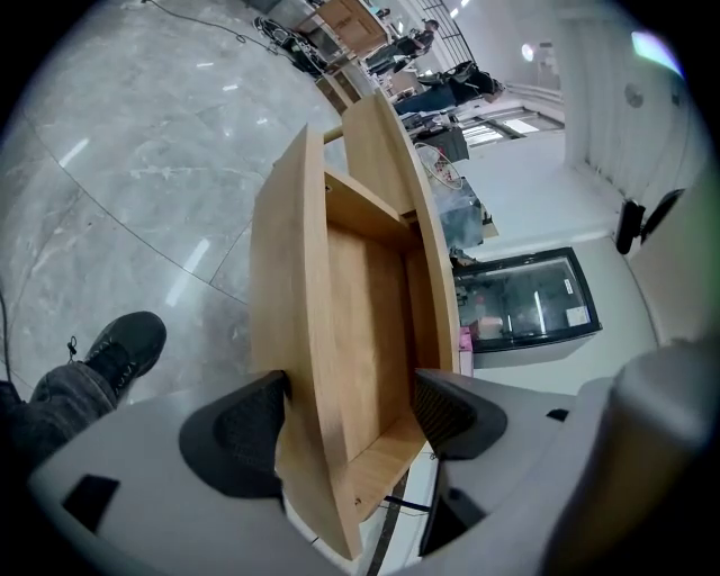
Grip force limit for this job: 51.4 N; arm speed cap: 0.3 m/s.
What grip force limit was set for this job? 51.4 N
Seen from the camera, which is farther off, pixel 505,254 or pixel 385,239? pixel 505,254
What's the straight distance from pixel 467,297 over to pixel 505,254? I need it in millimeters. 1374
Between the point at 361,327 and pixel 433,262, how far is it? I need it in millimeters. 127
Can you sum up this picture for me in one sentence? A gripper with black finger pads is around a light wooden box-like piece in a busy indoor space with a shiny grey floor.
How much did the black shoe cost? I can't tell its price from a photo.
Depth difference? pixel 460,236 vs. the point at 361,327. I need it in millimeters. 1263
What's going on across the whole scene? Seen through a fisheye lens, the view appears turned on its side, with an open wooden piece between two dark gripper pads. Someone's shoe and trouser leg show at the lower left on a glossy grey floor. Farther back there are people, furniture, cables and a black-framed glass-fronted unit near white walls.
